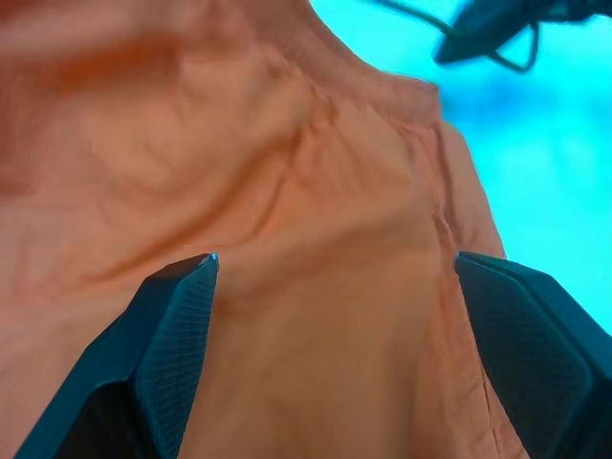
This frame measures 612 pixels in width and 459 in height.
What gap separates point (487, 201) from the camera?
0.657ft

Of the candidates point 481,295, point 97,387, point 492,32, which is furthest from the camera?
point 492,32

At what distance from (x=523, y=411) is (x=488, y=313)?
21mm

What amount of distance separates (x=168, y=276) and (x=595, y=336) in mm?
78

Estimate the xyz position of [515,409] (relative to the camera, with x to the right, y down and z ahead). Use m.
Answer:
(0.042, 0.036, 0.074)

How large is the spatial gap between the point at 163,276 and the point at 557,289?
0.079 metres

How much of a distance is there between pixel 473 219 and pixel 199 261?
144mm

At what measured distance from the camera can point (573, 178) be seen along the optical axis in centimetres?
23.1

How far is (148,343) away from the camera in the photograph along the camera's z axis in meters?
0.062

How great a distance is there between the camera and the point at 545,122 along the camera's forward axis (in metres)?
0.256

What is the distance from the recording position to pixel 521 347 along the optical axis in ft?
0.239

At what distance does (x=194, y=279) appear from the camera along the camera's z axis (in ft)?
0.274

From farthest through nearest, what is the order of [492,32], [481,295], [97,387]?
[492,32] > [481,295] > [97,387]

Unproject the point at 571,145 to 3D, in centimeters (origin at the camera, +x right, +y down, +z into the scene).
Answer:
(17.5, -5.6, 24.6)

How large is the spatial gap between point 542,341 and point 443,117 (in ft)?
0.692

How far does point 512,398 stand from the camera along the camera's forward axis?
0.076m

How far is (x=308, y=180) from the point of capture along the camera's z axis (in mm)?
158

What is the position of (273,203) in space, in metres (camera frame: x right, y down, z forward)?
(-0.013, -0.011, 0.147)

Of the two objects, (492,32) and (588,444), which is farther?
(492,32)

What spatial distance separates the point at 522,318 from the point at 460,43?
0.185 meters

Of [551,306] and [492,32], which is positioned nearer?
[551,306]

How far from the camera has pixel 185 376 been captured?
0.076m
